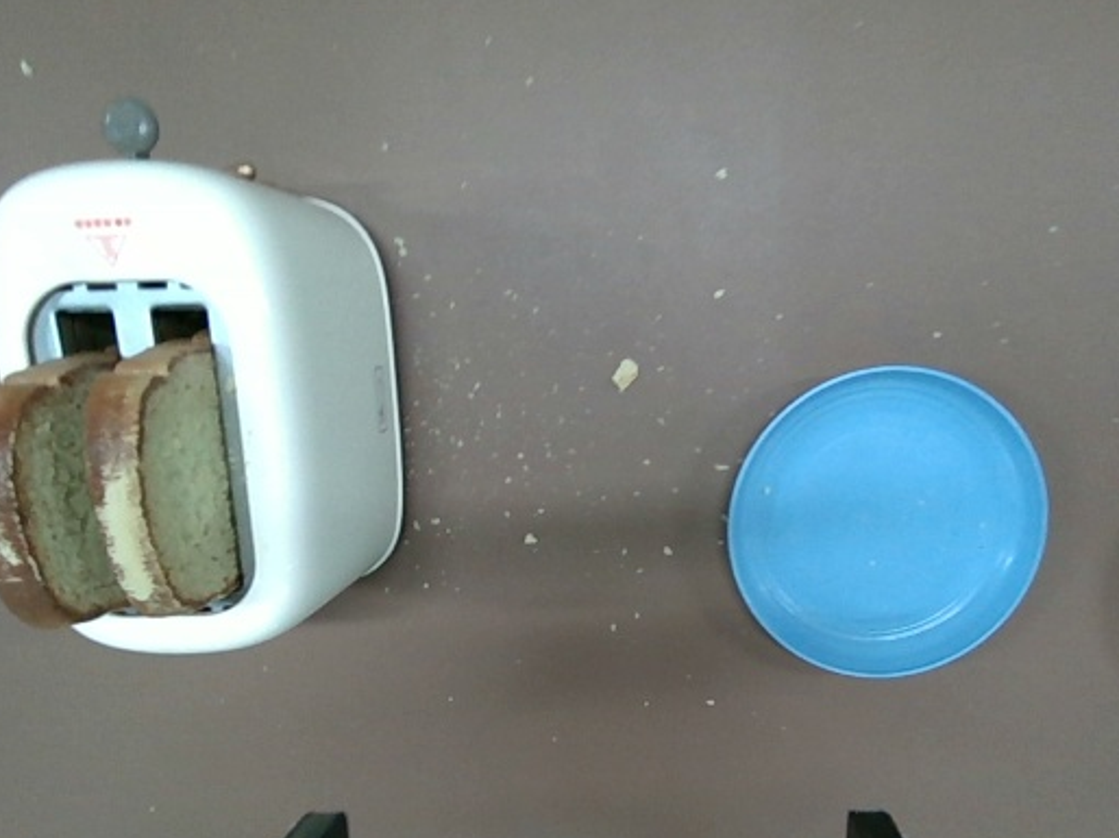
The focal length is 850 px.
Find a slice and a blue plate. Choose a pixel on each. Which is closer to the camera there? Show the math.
Slice: at (25, 495), depth ~ 31.2 cm
Blue plate: at (891, 499), depth ~ 53.9 cm
Compare the depths: 31.2 < 53.9
Closer: slice
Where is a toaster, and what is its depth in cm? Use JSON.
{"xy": [127, 255], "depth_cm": 35.7}
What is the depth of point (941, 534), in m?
0.54
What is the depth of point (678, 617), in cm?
56.1
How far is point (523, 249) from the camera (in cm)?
51.1
